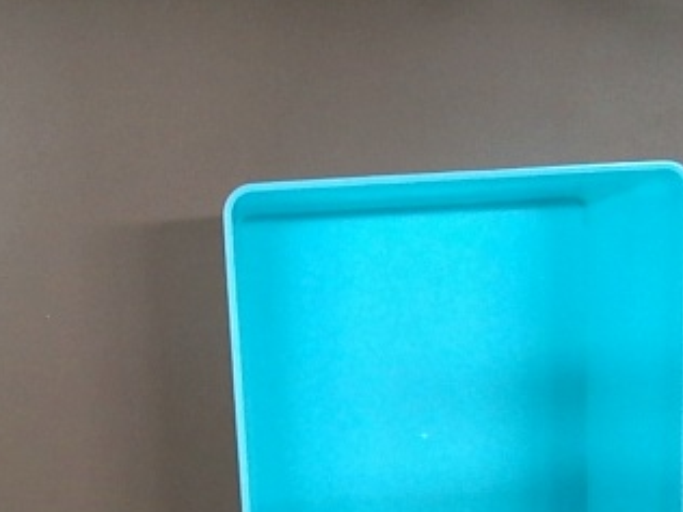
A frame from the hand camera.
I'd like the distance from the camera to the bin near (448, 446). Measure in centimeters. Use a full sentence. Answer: Relative to the camera, the bin near (448, 446) sits at a depth of 54.5 centimeters.
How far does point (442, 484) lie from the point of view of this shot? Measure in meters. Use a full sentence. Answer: The distance between the lens and point (442, 484) is 0.544 meters.
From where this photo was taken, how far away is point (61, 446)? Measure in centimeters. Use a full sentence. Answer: In this image, the depth of point (61, 446) is roughly 50.7 centimeters.
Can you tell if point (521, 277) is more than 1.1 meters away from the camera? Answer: No
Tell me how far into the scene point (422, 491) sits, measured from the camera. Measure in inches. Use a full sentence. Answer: The camera is separated from point (422, 491) by 21.3 inches.
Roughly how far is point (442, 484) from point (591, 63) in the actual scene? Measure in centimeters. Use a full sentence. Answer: Going straight from point (442, 484) to point (591, 63) covers 28.2 centimeters.
